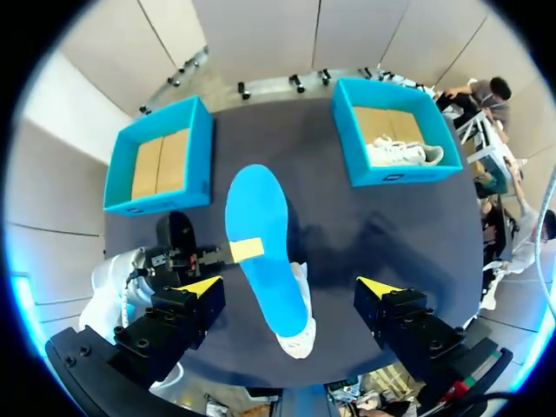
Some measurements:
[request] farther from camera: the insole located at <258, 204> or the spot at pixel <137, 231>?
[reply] spot at pixel <137, 231>
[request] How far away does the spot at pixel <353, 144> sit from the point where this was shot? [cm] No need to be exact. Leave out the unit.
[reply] 43
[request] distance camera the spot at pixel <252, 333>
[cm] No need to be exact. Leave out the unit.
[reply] 44
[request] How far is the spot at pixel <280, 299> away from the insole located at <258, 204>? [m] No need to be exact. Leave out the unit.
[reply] 0.13
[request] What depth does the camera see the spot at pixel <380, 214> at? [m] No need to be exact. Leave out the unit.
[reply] 0.49
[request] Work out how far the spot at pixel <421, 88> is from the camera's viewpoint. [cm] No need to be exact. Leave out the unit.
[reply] 140
